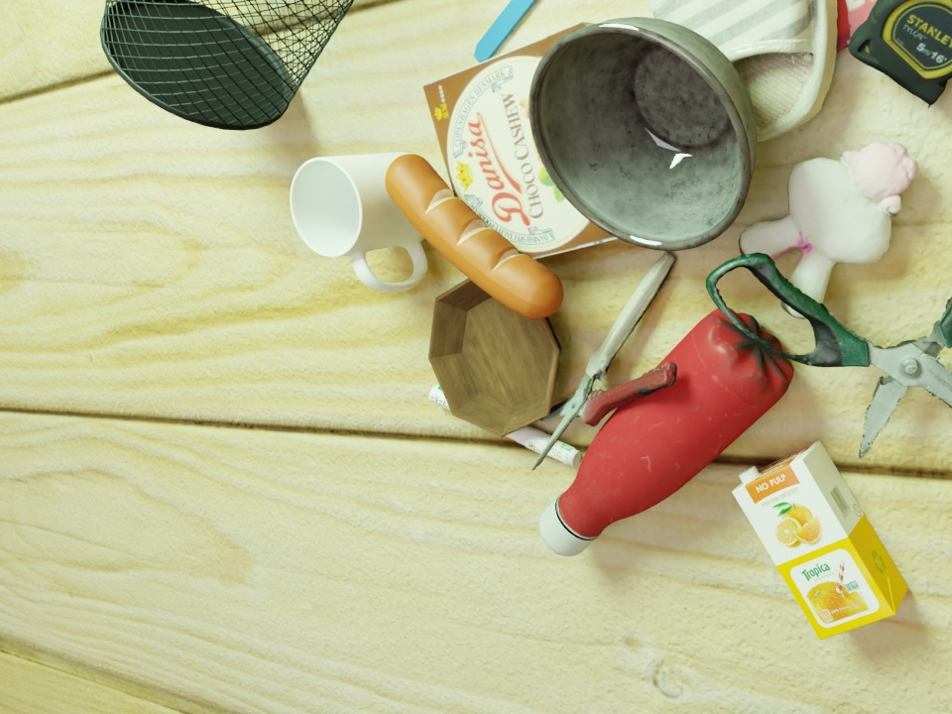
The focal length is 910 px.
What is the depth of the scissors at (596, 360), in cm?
65.1
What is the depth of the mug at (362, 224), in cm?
71.2
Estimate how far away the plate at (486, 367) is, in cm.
71.9
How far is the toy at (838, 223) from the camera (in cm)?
56.3
